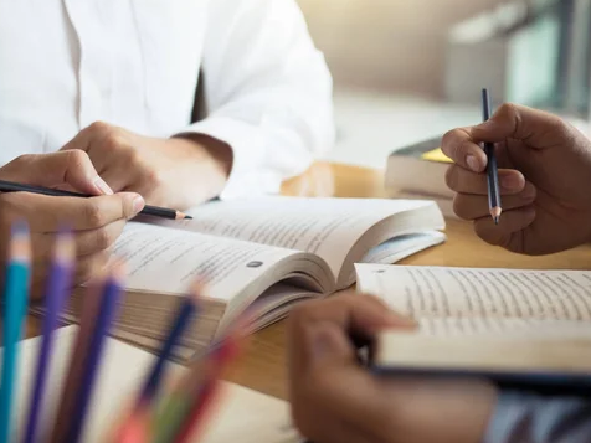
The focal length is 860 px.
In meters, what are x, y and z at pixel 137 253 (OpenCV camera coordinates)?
(-0.15, 0.03, 0.82)

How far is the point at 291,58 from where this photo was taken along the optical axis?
4.37ft

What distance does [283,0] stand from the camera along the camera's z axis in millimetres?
1355

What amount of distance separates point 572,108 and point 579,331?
3390 millimetres

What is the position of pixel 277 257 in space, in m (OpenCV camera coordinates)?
(-0.02, 0.03, 0.75)

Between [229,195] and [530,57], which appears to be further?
[530,57]

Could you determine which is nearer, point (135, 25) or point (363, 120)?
point (135, 25)

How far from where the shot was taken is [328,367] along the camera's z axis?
17.6 inches

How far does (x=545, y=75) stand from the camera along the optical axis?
149 inches

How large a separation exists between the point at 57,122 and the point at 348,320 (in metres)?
0.68

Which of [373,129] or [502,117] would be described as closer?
[502,117]

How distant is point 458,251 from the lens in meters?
0.96

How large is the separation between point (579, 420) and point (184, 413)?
219 millimetres

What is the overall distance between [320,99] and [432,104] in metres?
2.72

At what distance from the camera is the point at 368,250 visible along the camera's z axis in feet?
2.84

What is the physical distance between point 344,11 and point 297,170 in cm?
324

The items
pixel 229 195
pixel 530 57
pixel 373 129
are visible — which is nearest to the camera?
pixel 229 195

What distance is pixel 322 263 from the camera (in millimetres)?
790

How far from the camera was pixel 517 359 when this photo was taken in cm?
43

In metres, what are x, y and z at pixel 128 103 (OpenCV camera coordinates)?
(-0.23, -0.16, 1.18)

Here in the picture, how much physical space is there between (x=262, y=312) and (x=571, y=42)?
3321 mm

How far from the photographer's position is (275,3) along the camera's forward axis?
1.33m

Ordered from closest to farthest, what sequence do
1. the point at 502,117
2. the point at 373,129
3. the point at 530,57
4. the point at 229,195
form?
the point at 502,117 → the point at 229,195 → the point at 373,129 → the point at 530,57
